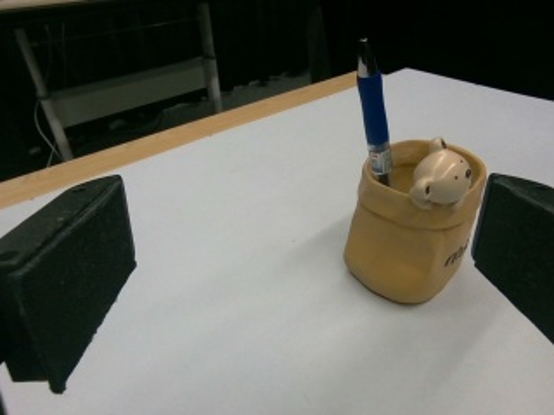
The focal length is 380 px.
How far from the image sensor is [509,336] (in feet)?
0.717

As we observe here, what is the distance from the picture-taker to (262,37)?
2.428 m

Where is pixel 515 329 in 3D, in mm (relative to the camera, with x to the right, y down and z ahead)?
(141, 72, 222)

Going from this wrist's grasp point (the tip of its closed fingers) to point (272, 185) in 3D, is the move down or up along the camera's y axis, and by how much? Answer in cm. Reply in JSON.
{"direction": "up", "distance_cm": 2.7}

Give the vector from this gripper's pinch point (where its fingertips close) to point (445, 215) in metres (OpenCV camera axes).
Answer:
(0.081, -0.002, 0.089)

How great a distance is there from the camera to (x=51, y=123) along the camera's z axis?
4.912 feet

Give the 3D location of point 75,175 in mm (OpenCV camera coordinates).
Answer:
(-230, -37, 424)

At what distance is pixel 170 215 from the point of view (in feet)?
1.073

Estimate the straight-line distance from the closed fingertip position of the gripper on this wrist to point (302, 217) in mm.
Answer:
207

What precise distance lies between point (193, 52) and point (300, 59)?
0.870 m

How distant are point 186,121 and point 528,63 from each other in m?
1.681

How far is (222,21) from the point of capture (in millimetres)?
2224

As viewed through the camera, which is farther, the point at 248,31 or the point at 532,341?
the point at 248,31

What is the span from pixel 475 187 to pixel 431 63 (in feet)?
3.351

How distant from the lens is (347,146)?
0.423 meters

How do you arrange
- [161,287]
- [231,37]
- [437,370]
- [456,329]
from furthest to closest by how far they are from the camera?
[231,37] > [161,287] > [456,329] > [437,370]

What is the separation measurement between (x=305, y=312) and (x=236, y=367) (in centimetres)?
5.5

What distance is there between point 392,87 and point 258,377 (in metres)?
0.500

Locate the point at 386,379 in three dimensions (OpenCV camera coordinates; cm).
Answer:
(5.8, 9.2, 19.9)

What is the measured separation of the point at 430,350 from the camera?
0.213 m

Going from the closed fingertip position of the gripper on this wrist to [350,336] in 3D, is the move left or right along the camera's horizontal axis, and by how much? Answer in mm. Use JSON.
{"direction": "right", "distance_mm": 34}

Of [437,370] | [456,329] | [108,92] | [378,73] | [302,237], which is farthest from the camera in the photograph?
[108,92]

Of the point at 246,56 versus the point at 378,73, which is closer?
the point at 378,73

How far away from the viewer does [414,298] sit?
0.231 m

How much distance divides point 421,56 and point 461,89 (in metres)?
0.636

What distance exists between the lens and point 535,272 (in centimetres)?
7.9

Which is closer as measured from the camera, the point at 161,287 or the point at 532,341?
the point at 532,341
